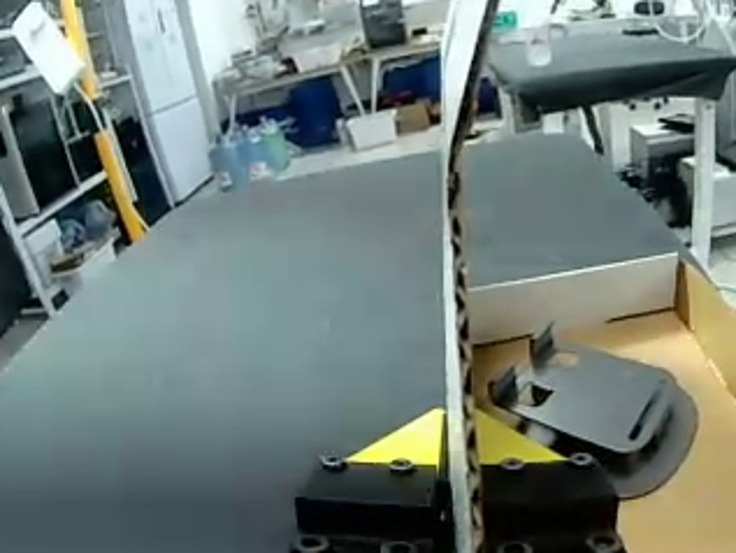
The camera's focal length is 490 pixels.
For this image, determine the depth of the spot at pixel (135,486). 258 millimetres
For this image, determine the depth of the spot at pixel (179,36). 4084 millimetres
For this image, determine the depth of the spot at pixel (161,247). 638 millimetres
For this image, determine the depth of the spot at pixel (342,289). 403 millimetres
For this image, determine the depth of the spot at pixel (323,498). 77 millimetres
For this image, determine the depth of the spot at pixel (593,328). 272 millimetres
